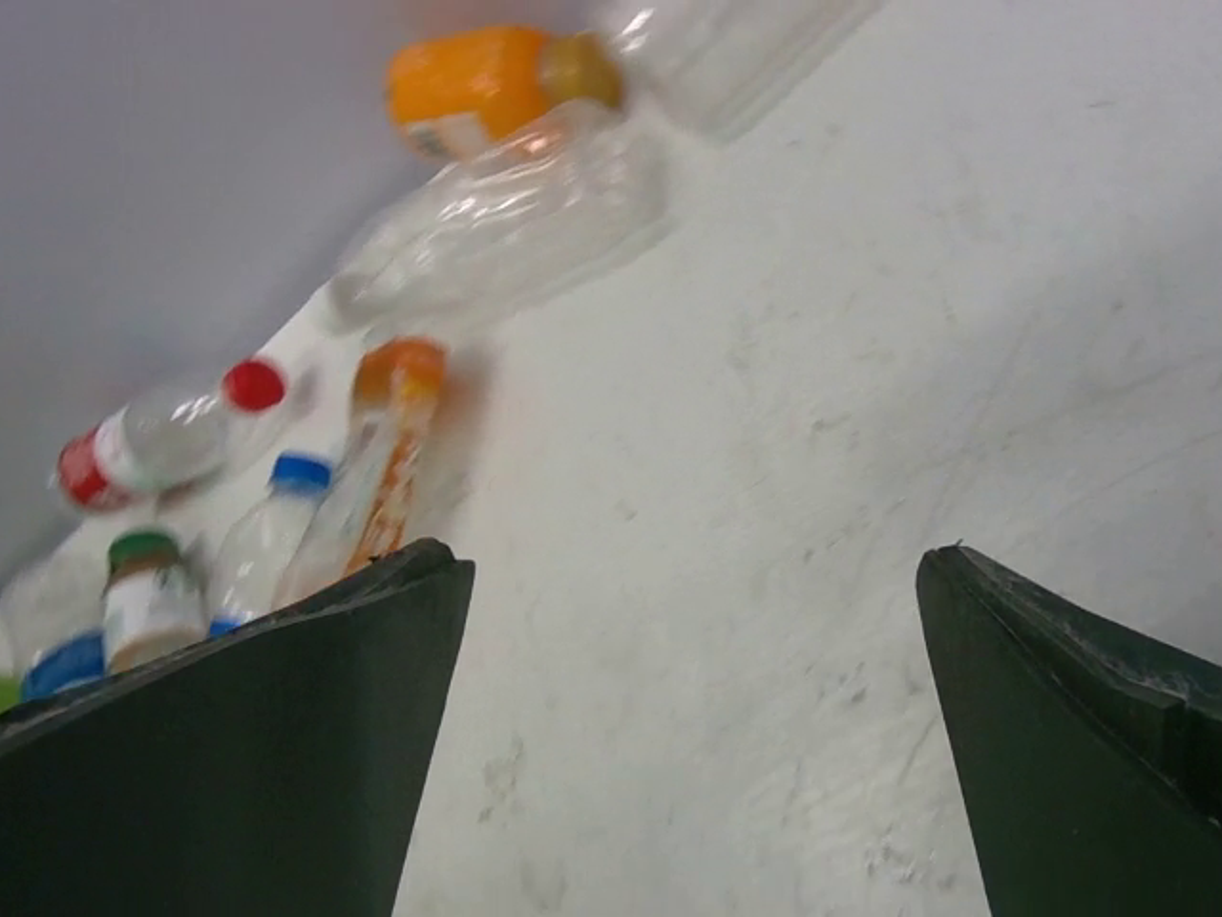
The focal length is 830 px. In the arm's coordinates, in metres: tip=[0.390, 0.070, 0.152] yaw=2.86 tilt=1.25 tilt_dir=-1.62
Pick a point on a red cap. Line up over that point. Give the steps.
Red cap: pixel (256, 383)
Where the gripper would land: (956, 629)
Gap right in the image ≈ -0.394 m
Gap up in the image ≈ 0.162 m
Image right, in the arm's axes = (cos(yaw), sin(yaw)) = (cos(2.86), sin(2.86)) = (-0.961, 0.278)
Image up, in the arm's axes = (-sin(yaw), cos(yaw)) = (-0.278, -0.961)
Move = gap right × image right + gap up × image up = -0.394 × (-0.961, 0.278) + 0.162 × (-0.278, -0.961) = (0.334, -0.265) m
New position = tip + move = (0.390, 0.070) + (0.334, -0.265) = (0.724, -0.195) m
Distance to move = √(0.334² + (-0.265)²) = 0.426 m
Lined up to begin with (within 0.02 m)? 0.426 ≥ 0.02, so no
